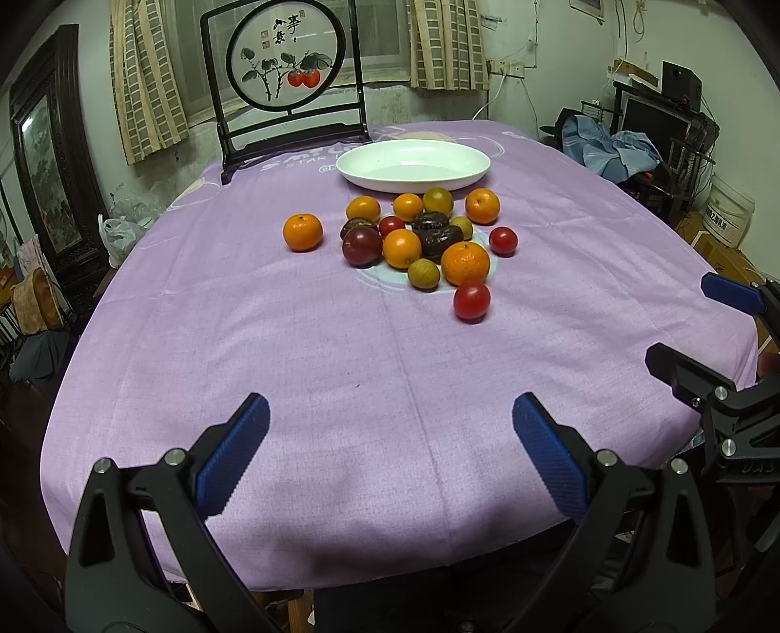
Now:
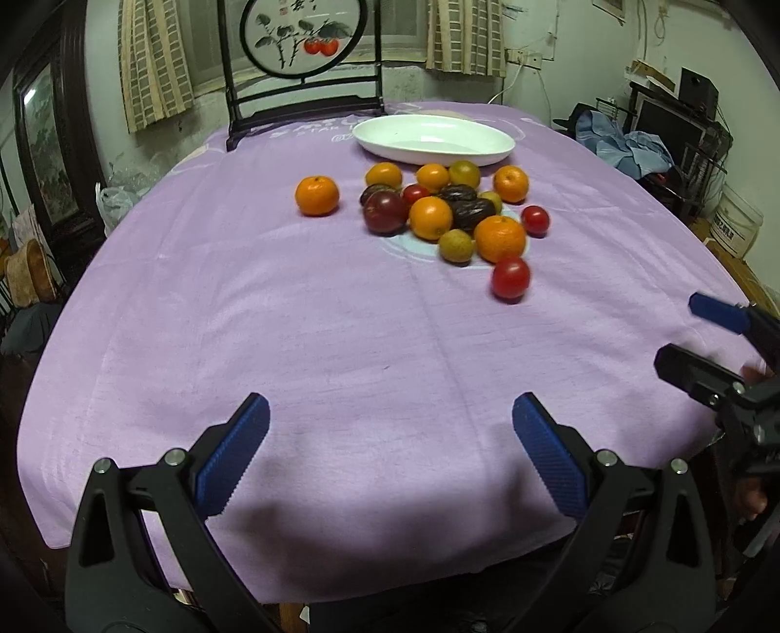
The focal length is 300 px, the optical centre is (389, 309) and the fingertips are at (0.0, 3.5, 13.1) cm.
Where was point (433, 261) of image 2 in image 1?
[404, 288]
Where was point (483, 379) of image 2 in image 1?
[439, 393]
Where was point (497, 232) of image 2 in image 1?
[460, 259]
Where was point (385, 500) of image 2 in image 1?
[352, 494]
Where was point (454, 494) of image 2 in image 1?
[407, 489]
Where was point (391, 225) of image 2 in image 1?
[367, 257]
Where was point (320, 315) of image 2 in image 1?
[305, 343]
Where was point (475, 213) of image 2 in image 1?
[442, 241]
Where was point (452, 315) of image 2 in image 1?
[417, 338]
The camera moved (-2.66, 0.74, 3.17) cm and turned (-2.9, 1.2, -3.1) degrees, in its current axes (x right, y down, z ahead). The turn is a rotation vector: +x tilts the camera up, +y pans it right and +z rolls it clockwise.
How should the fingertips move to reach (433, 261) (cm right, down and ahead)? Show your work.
Same point in image 1: (404, 288)
Lens distortion: small
Corrected for the turn = (404, 288) rotated by (2.9, -1.2, 3.1) degrees = (399, 273)
Disparity in x = 399 - 433 = -34 px
Pixels from centre = 399 - 389 = 10 px
Depth = (focal length * move right - pixels from centre * move ahead) / disparity = (300 * (-2.66) - 10 * 3.17) / (-34) = (-798 - 31.7) / (-34) = -829.7 / (-34) = 24.4 cm
Right of the camera = (x - centre x) * depth / focal length = (433 - 389) * 24.4 / 300 = 3.6 cm
Down from the camera = (y - centre y) * depth / focal length = (261 - 309) * 24.4 / 300 = -3.9 cm
Offset = (right, down, depth) - fingertips = (3.6, -3.9, 24.4) - (0.0, 3.5, 13.1) = (3.6, -7.4, 11.3) cm
Between the fingers? no
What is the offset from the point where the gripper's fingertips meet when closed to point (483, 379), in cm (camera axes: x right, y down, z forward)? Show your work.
Same point in image 1: (439, 393)
Lens distortion: small
Corrected for the turn = (439, 393) rotated by (2.9, -1.2, 3.1) degrees = (428, 379)
Disparity in x = 428 - 483 = -55 px
Pixels from centre = 428 - 389 = 39 px
Depth = (focal length * move right - pixels from centre * move ahead) / disparity = (300 * (-2.66) - 39 * 3.17) / (-55) = (-798 - 123.63) / (-55) = -921.63 / (-55) = 16.8 cm
Right of the camera: about 5.6 cm
Down from the camera: about 4.2 cm
Offset = (right, down, depth) - fingertips = (5.6, 4.2, 16.8) - (0.0, 3.5, 13.1) = (5.6, 0.7, 3.7) cm
Between the fingers? no
